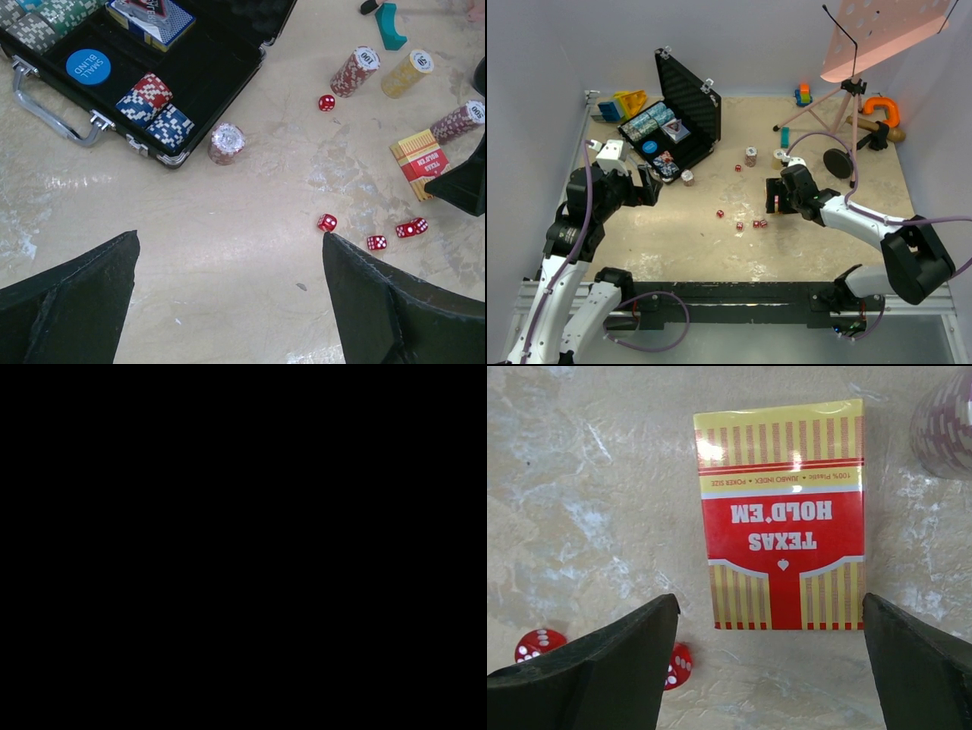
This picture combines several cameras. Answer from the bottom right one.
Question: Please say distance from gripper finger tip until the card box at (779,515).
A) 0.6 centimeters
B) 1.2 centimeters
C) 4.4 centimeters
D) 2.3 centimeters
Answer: C) 4.4 centimeters

